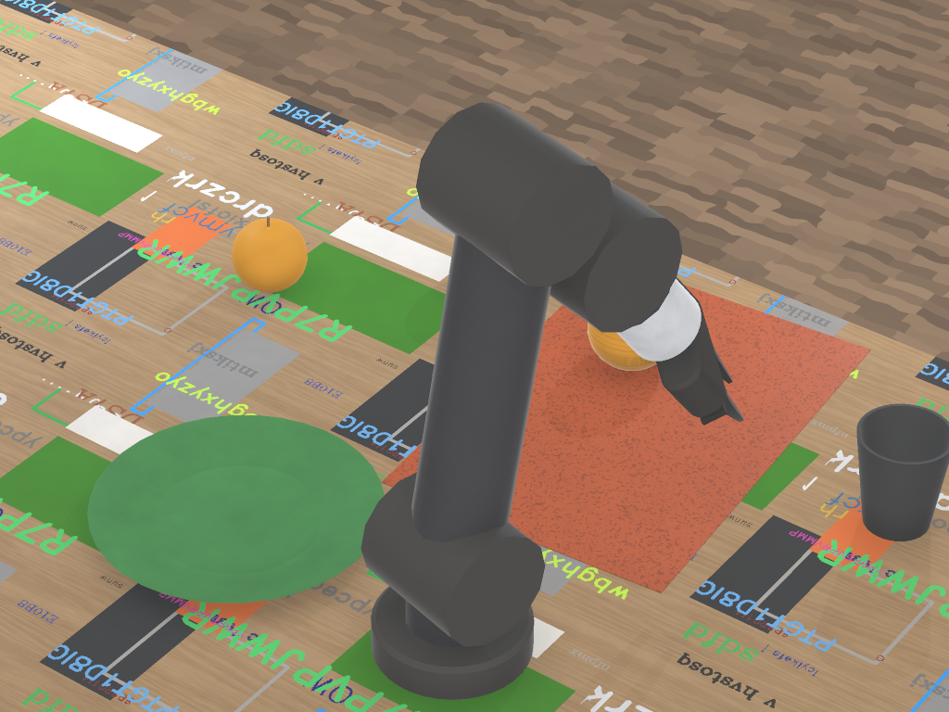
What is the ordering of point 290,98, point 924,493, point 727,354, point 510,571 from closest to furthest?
point 510,571, point 924,493, point 727,354, point 290,98

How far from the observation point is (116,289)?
9.346 ft

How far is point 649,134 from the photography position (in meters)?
4.348

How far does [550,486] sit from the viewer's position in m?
2.617

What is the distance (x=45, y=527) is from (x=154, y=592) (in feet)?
0.421

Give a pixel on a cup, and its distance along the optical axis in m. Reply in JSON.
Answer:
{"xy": [901, 469], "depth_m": 2.503}

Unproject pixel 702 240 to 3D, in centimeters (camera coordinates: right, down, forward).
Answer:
(31.0, -15.6, 413.4)

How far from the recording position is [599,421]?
2.691 metres

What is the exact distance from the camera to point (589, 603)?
249.6cm

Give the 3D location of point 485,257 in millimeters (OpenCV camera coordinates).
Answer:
(8, -72, 2223)

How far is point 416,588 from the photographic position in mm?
2357

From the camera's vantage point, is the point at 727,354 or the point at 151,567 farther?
the point at 727,354

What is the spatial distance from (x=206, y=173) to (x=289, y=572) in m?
0.624

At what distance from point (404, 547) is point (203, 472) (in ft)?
1.049

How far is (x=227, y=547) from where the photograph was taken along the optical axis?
2.544 m

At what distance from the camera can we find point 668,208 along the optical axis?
4197mm

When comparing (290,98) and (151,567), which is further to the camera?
(290,98)

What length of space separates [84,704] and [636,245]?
566 mm
